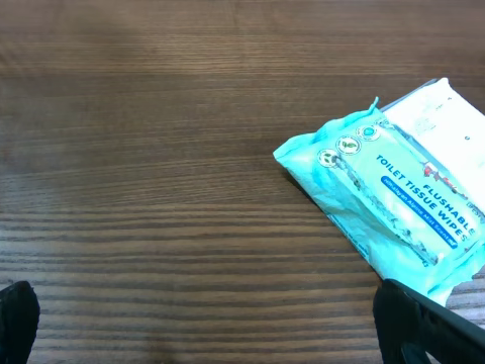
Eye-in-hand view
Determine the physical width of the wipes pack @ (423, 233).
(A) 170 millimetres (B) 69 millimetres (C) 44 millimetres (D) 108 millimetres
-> (B) 69 millimetres
